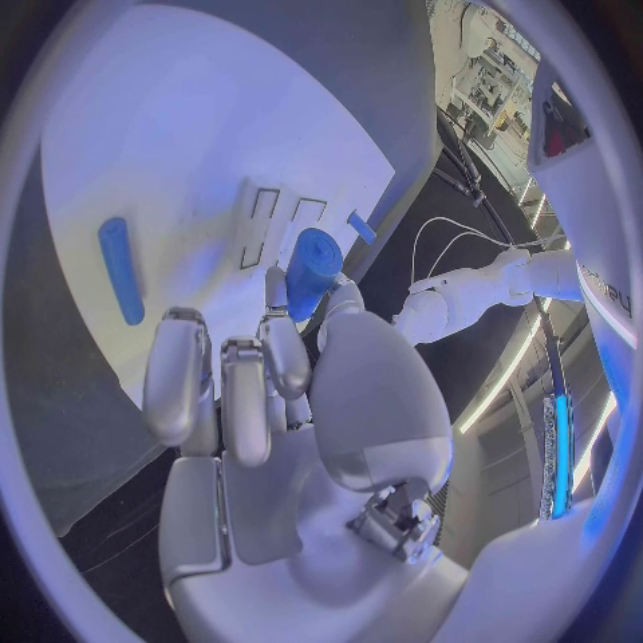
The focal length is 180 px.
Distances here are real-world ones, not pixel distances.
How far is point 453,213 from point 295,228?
28.39 inches

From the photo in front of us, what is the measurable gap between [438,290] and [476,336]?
795mm

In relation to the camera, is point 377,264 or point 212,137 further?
point 377,264

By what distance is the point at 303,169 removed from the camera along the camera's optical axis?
12.7cm

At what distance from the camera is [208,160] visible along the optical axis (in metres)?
0.071

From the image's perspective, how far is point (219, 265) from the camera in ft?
0.416

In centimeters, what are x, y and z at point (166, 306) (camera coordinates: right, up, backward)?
(-10.8, 0.8, -10.5)

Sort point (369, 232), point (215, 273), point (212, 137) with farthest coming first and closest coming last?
point (369, 232) → point (215, 273) → point (212, 137)

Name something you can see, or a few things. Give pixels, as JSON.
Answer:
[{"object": "blue cylinder", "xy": [314, 268]}]

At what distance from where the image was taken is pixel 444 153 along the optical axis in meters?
0.492

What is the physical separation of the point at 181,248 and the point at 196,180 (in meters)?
0.036

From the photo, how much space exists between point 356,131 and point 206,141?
14.2 cm

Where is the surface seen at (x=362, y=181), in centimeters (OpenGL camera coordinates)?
(6.2, 14.7, -20.7)

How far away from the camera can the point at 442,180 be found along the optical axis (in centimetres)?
51.1

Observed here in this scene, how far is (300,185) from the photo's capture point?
0.137 meters

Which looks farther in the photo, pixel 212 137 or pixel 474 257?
pixel 474 257

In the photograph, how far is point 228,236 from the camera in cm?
11.6

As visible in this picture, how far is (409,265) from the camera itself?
2.272ft
